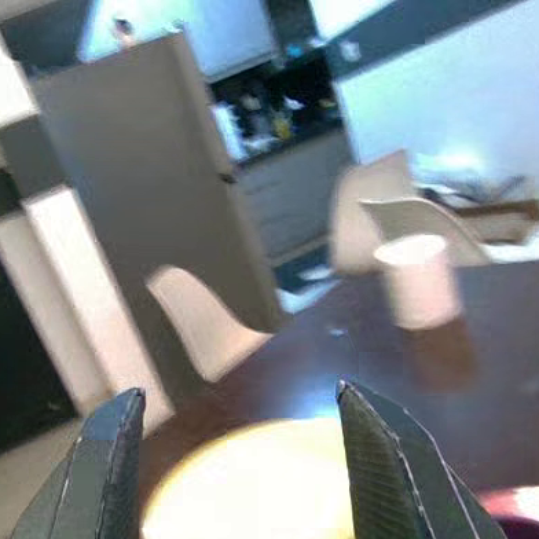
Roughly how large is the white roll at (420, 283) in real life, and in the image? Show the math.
Physical size ≈ 11.5 cm
Opposite edges: (406, 236), (434, 326)
Size in pixels = √((434 - 406)² + (326 - 236)²) = 94 px
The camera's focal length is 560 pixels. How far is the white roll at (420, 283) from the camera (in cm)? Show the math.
Depth = focal length × physical size / size in pixels = 560 × 11.5 / 94 = 68.5 cm
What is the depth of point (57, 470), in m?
0.084
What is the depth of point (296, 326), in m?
0.844
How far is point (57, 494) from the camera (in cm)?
7.9
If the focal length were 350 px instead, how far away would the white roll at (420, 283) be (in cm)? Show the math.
Depth = focal length × physical size / size in pixels = 350 × 11.5 / 94 = 42.8 cm
